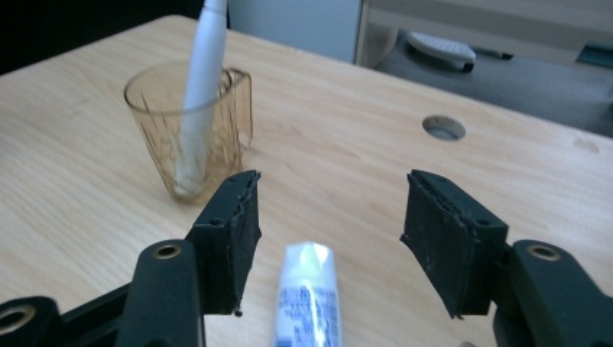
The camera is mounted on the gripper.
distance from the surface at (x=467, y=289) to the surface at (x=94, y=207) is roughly thirty centimetres
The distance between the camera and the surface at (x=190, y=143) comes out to twenty-three centimetres.
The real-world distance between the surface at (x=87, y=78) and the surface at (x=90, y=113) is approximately nine centimetres.
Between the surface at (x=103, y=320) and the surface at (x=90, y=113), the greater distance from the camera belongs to the surface at (x=90, y=113).
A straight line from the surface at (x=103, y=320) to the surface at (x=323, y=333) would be fourteen centimetres long.
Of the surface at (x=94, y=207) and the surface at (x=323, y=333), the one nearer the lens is the surface at (x=323, y=333).
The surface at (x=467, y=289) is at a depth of seven centimetres.
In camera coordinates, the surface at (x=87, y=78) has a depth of forty-three centimetres.
